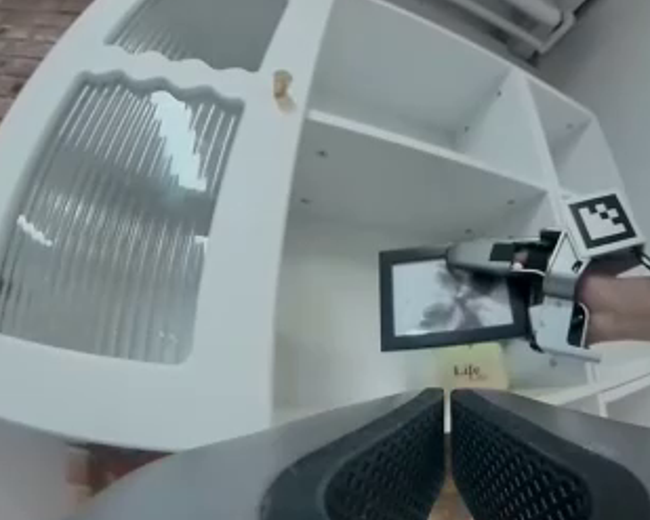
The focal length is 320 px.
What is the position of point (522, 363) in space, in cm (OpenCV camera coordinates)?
(31.1, 18.0, 44.2)

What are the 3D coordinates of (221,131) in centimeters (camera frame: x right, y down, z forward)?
(-10.3, -11.9, 30.3)

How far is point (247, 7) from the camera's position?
1.210 ft

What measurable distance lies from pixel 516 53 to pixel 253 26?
1.452 metres

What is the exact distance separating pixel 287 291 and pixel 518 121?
529 millimetres

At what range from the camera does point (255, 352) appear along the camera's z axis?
24.9 centimetres

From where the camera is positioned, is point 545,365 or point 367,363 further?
point 367,363

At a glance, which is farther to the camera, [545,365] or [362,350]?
[362,350]

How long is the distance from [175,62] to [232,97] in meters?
0.081

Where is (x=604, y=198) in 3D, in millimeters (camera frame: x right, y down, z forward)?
(254, -55, 214)

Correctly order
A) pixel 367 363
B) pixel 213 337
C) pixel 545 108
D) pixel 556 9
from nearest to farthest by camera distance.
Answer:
pixel 213 337
pixel 367 363
pixel 545 108
pixel 556 9

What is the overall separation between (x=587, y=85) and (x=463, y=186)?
3.573 ft

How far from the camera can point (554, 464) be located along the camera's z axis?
54mm

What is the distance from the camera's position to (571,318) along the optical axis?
0.225m

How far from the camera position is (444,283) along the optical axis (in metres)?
0.323

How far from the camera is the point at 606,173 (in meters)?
0.529

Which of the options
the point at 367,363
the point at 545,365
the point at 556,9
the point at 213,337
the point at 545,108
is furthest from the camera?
the point at 556,9

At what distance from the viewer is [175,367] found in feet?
0.775

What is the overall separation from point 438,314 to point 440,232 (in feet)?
1.024

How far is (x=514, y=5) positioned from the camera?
818 mm

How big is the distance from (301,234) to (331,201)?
0.271ft

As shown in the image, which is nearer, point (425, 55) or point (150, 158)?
point (150, 158)

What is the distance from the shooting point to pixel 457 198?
0.471 metres
